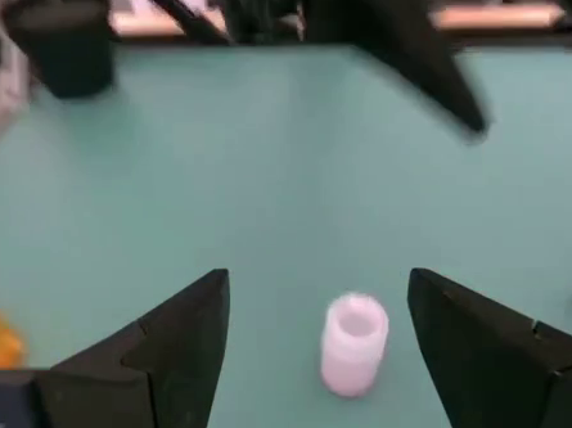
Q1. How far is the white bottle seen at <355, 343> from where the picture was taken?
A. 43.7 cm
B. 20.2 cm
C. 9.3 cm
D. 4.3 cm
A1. B

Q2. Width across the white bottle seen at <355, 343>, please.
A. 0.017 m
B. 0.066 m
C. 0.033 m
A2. C

